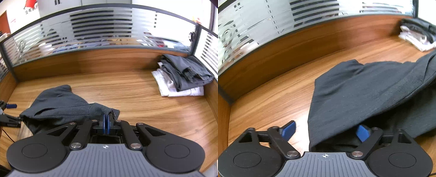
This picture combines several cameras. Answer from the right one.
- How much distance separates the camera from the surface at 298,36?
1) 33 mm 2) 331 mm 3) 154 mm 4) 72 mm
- 2
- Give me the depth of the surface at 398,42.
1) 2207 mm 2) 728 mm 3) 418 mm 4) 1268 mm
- 3
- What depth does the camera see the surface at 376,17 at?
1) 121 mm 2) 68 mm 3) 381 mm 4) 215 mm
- 3
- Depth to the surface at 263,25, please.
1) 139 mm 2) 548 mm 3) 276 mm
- 3
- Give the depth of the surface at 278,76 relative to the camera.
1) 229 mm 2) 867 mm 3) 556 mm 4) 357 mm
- 4
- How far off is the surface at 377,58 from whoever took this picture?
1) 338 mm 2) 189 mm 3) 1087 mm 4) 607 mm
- 1
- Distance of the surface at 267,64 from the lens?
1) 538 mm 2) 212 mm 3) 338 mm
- 3
